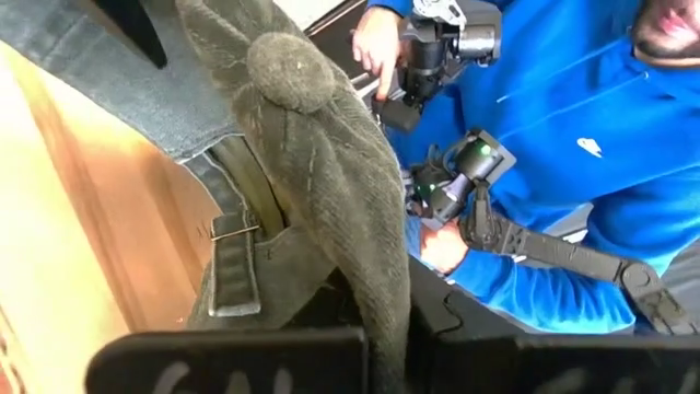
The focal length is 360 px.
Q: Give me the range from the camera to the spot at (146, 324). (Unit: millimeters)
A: 171 millimeters
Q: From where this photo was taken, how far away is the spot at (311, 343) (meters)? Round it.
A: 0.03 meters
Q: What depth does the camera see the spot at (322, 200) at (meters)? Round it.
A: 0.08 meters
